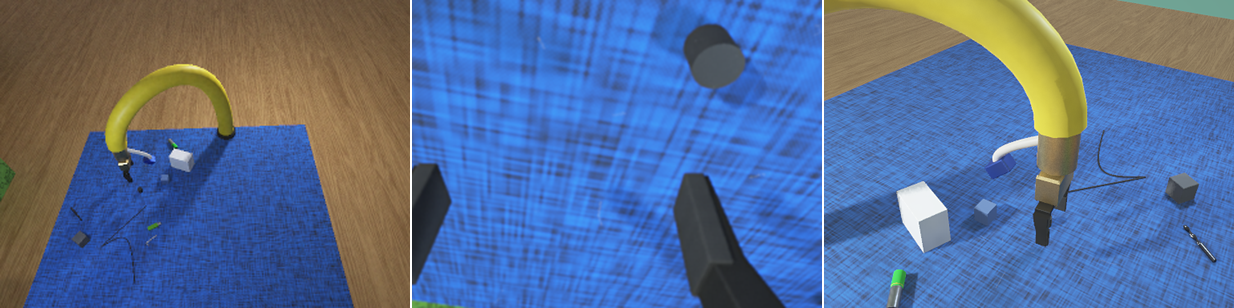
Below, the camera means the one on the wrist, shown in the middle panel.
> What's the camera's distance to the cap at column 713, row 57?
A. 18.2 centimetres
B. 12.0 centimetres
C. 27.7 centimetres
B.
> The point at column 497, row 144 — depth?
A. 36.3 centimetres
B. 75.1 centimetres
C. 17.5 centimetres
C.
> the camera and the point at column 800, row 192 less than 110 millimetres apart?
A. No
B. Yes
A.
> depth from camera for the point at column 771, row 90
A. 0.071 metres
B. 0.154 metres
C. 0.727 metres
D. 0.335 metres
B.
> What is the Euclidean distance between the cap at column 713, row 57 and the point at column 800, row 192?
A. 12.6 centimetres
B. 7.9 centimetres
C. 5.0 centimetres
A.
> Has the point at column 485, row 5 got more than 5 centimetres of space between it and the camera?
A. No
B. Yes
B.
